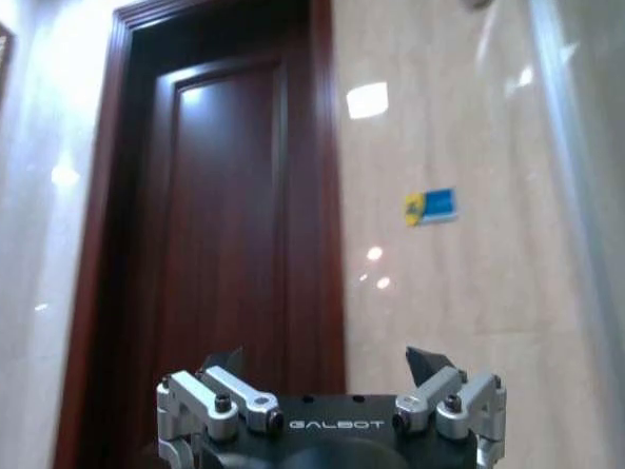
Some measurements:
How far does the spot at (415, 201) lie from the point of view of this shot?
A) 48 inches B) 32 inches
B

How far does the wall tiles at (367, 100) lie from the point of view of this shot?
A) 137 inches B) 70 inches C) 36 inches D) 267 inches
C

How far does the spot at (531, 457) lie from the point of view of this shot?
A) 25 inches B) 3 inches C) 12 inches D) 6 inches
A

